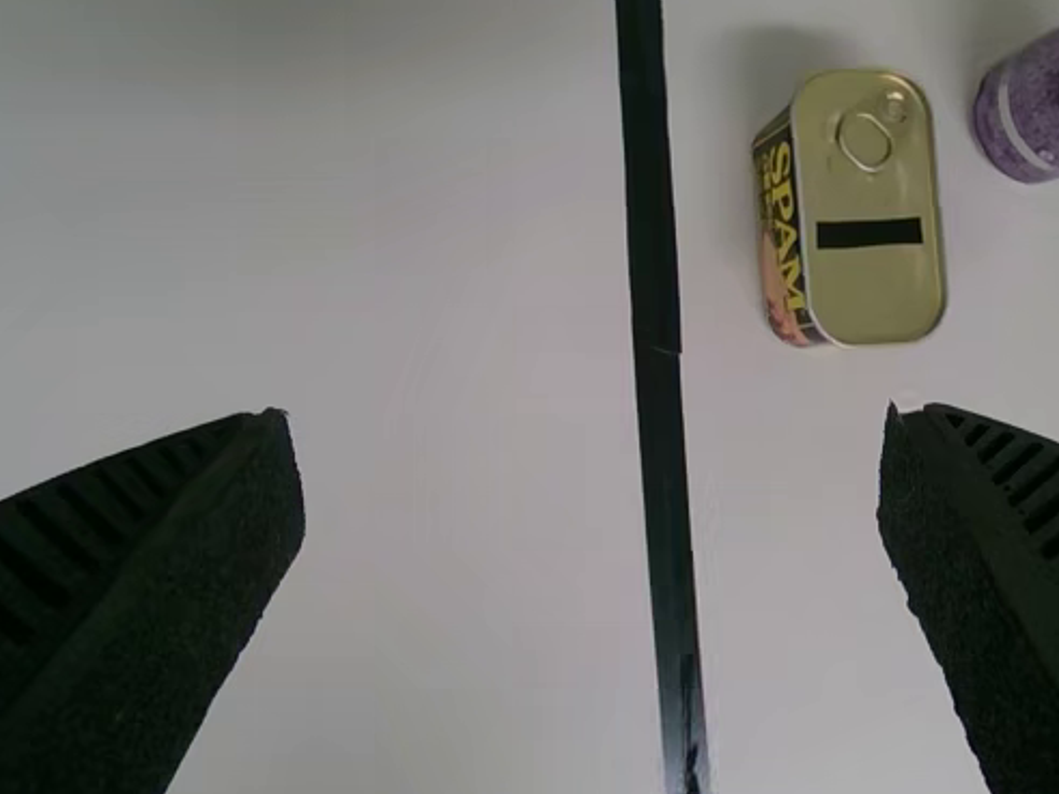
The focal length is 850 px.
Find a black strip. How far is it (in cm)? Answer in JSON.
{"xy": [900, 229], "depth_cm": 31.2}
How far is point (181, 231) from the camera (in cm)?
30.3
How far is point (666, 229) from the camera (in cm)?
34.0
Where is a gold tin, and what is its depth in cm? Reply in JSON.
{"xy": [844, 162], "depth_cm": 30.8}
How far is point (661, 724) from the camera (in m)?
0.34
